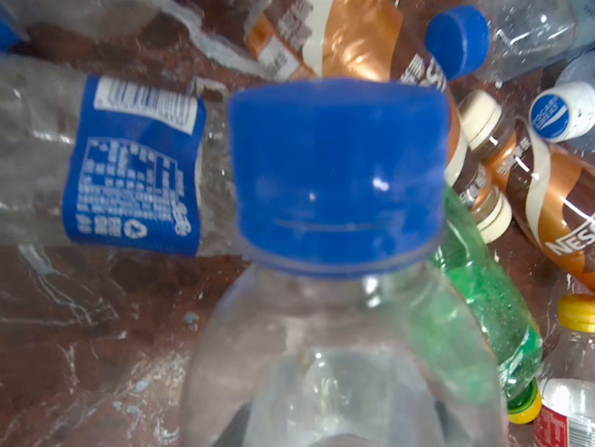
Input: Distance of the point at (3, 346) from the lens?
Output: about 162 mm
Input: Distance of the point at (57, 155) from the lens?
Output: about 122 mm
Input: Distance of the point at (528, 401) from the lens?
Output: about 185 mm
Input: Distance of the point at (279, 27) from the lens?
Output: about 130 mm
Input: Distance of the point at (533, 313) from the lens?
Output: about 224 mm
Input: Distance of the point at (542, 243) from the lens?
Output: about 191 mm
